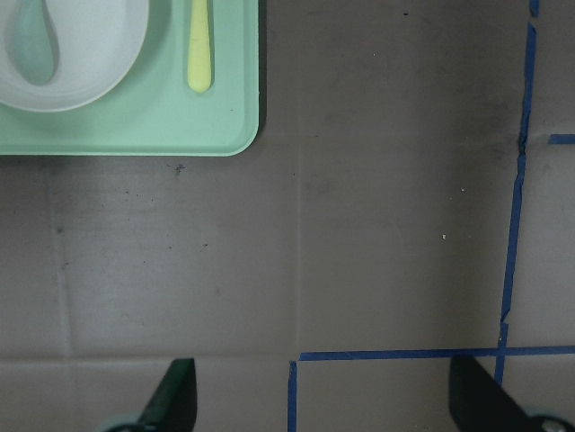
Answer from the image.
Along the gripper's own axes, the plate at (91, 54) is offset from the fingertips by eight inches to the left, seven inches up and ten inches forward.
